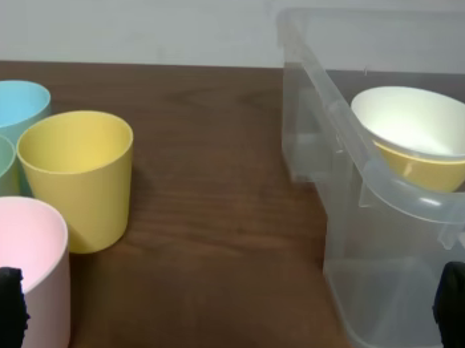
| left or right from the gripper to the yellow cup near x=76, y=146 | left |
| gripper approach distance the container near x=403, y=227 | 7.9 cm |
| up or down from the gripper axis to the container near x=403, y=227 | down |
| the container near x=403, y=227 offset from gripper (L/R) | right by 7.9 cm |
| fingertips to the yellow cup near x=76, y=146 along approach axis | 22.4 cm |
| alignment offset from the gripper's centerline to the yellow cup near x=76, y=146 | left by 11.2 cm, down by 8.2 cm |
